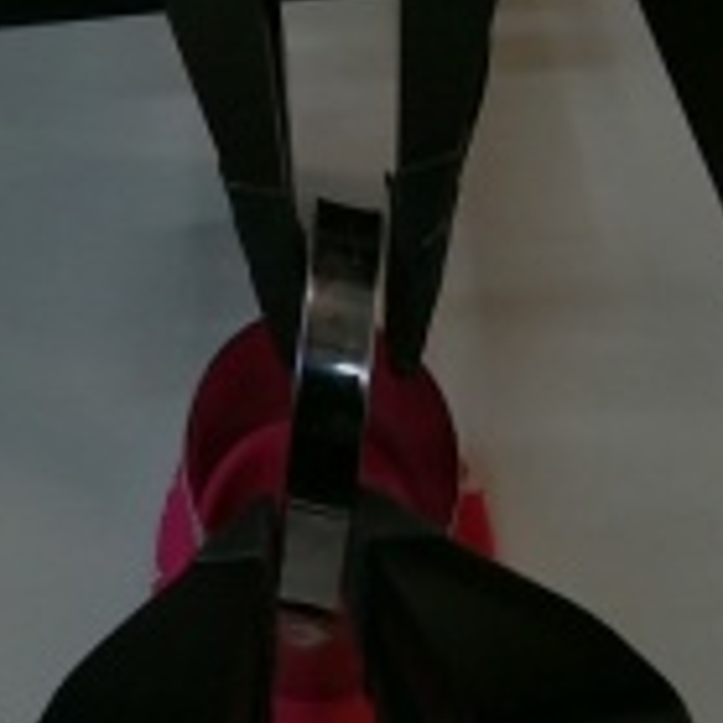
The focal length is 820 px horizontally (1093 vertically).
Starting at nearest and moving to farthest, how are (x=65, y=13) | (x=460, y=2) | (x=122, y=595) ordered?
(x=460, y=2), (x=122, y=595), (x=65, y=13)

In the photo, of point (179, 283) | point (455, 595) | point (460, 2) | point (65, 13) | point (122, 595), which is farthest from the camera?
point (65, 13)

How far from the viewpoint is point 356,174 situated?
26.2cm

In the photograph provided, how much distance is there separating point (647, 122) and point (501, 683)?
0.745 ft

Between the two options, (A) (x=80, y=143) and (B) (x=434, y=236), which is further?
(A) (x=80, y=143)

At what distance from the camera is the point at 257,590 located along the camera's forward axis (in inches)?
4.08

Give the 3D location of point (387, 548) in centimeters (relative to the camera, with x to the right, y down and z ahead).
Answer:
(0.3, 2.0, 11.3)

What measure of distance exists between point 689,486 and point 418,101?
0.11 m

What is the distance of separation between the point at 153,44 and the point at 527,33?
0.440 feet

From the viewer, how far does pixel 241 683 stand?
0.09 m

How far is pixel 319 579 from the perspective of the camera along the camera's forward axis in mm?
129

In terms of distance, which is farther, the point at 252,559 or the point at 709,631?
the point at 709,631

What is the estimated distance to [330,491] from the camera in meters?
0.13

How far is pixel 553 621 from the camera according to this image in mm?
92

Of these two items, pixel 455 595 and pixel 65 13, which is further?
pixel 65 13

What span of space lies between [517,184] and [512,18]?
6.5 centimetres

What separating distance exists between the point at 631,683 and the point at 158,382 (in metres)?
0.16

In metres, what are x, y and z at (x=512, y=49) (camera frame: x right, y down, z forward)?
(0.053, -0.082, 0.293)

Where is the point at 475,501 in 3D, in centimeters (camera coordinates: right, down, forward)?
(2.7, 2.5, 19.7)

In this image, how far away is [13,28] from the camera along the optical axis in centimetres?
29.7

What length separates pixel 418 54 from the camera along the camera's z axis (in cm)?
15.7

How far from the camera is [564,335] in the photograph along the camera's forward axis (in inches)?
9.20
